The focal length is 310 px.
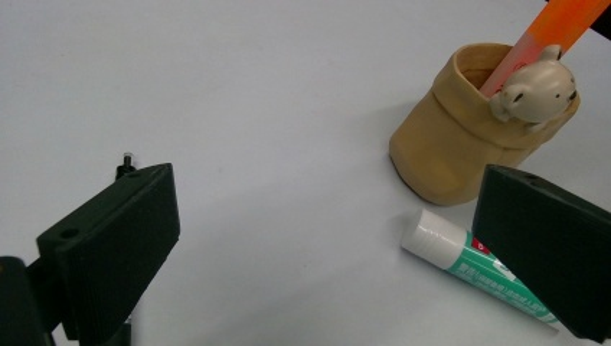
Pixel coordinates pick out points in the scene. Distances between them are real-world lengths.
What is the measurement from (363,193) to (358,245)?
38mm

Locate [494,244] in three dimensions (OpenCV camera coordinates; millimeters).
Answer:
(50, 19, 82)

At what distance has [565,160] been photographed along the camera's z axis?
259 millimetres

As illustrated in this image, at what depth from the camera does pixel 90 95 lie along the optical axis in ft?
0.71

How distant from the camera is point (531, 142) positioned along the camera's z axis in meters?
0.16

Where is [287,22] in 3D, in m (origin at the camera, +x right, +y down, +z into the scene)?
(-0.018, -0.153, 0.317)

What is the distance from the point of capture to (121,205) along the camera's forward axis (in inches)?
2.73

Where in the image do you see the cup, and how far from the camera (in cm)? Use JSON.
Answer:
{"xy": [448, 152], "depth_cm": 17.7}

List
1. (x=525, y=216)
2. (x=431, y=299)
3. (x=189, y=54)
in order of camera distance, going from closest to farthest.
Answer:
(x=525, y=216)
(x=431, y=299)
(x=189, y=54)

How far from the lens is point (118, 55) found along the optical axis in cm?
24.6

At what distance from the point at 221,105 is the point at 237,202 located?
8.4cm

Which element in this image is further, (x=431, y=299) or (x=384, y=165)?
(x=384, y=165)

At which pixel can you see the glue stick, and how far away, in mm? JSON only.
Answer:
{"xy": [463, 260], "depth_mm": 164}

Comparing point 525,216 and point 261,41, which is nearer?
point 525,216

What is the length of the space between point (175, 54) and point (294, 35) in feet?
0.37

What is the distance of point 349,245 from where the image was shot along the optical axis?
180mm

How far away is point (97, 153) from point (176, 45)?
124 millimetres

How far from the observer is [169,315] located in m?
0.14

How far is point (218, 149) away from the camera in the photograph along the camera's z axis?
20.6 centimetres
